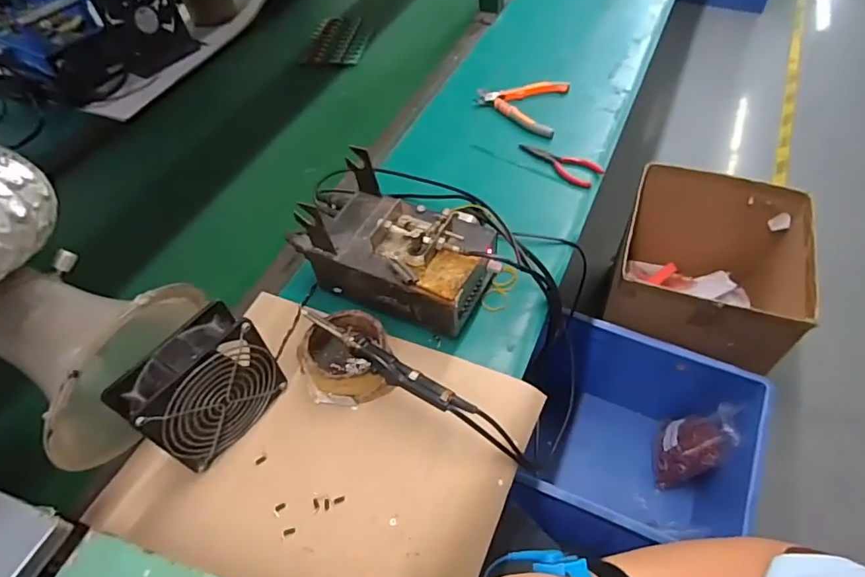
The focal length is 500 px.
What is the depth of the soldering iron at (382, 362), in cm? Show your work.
Edges: (305, 308), (481, 416)
Real size across the line of sight ~ 19.9 cm
Size in pixels = sqrt((481 - 305)**2 + (416 - 308)**2) = 206 px
Depth = focal length * real size / size in pixels = 500 * 19.9 / 206 = 48.3 cm
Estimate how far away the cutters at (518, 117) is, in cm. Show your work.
Edges: (477, 91), (568, 91)
Real size across the line of sight ~ 14.4 cm
Size in pixels = 568 - 477 = 91 px
Depth = focal length * real size / size in pixels = 500 * 14.4 / 91 = 79.1 cm
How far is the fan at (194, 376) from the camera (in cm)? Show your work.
Edges: (143, 437), (257, 330)
Real size across the line of sight ~ 14.2 cm
Size in pixels = sqrt((257 - 143)**2 + (437 - 330)**2) = 156 px
Depth = focal length * real size / size in pixels = 500 * 14.2 / 156 = 45.5 cm
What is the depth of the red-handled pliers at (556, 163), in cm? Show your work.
Edges: (521, 150), (603, 171)
Real size across the line of sight ~ 12.1 cm
Size in pixels = sqrt((603 - 521)**2 + (171 - 150)**2) = 85 px
Depth = focal length * real size / size in pixels = 500 * 12.1 / 85 = 71.2 cm
